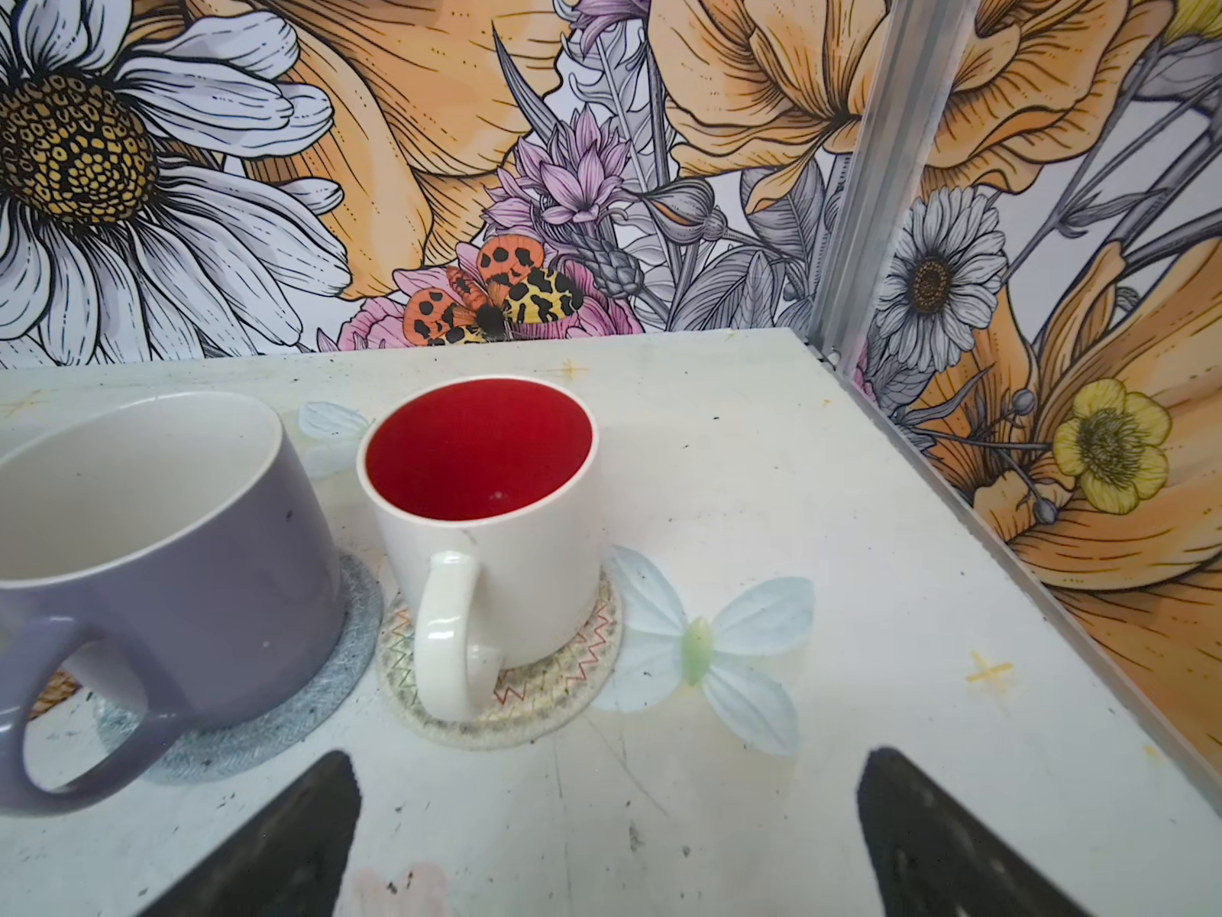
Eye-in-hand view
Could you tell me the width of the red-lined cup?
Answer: 0.071 m.
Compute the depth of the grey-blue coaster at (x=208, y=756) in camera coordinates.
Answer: 0.183 m.
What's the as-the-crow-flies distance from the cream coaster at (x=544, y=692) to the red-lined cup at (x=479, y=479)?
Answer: 0.089 m.
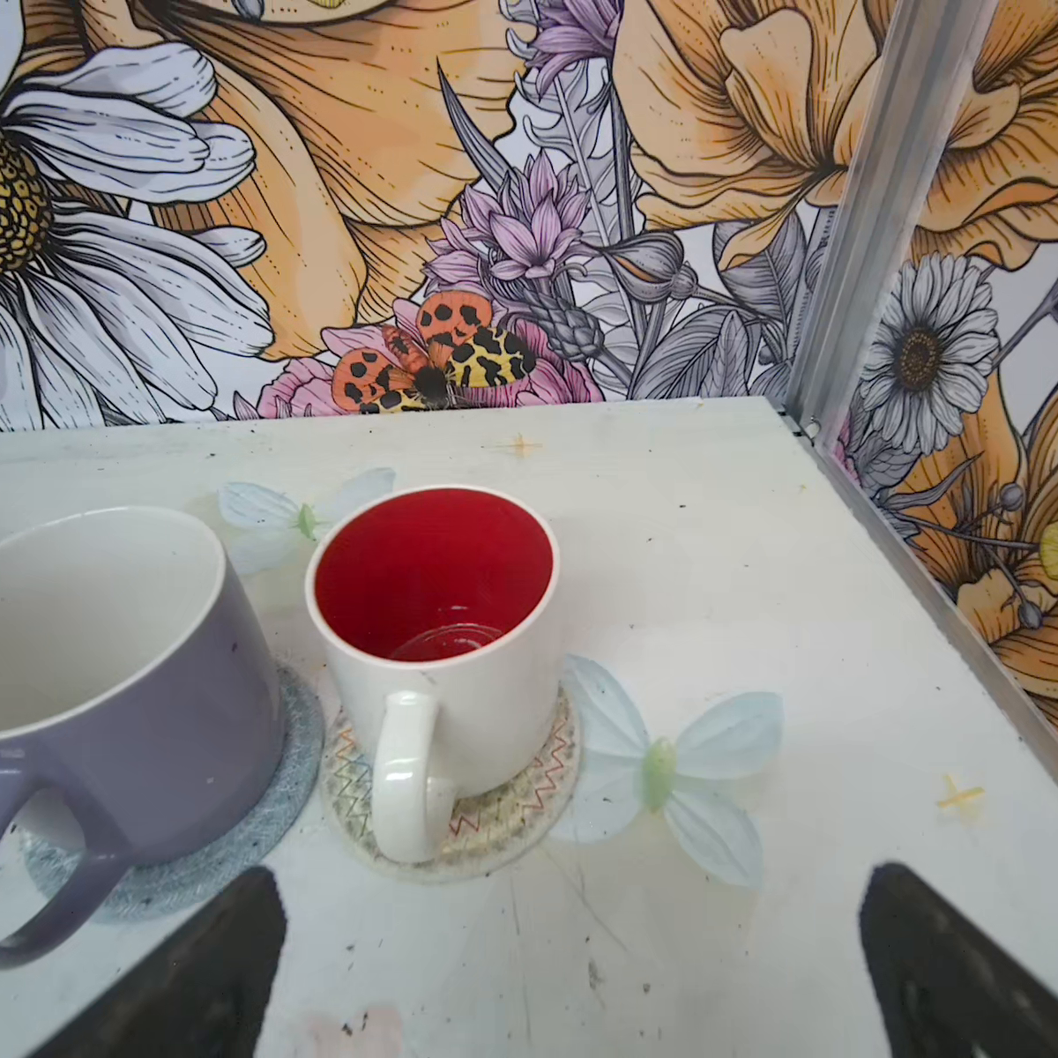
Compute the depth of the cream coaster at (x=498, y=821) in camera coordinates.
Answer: 0.224 m.
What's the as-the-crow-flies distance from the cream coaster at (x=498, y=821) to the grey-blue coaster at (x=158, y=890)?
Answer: 0.117 m.
